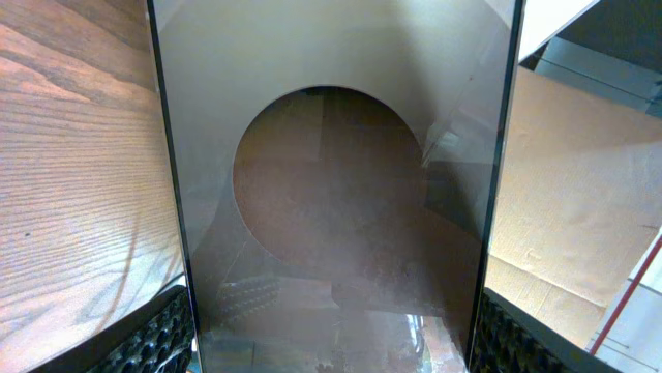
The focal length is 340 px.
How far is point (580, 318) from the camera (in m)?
0.736
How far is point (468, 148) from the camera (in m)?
0.080
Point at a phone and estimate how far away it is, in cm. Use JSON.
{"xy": [336, 97], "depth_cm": 7.7}
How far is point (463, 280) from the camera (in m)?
0.087
